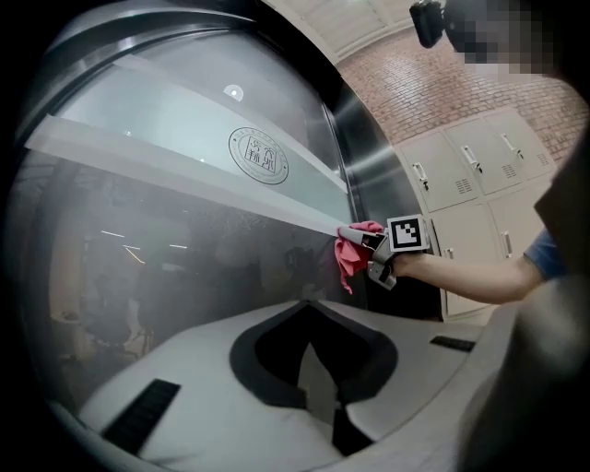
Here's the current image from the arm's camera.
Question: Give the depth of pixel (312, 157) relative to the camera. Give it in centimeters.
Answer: 35.5cm

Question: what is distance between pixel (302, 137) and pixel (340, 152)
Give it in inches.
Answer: 10.9in

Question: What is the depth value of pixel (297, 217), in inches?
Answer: 9.7in

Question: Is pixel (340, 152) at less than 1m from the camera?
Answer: yes

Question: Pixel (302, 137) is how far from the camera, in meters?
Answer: 0.355m

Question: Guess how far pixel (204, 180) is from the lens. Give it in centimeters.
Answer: 14.0cm

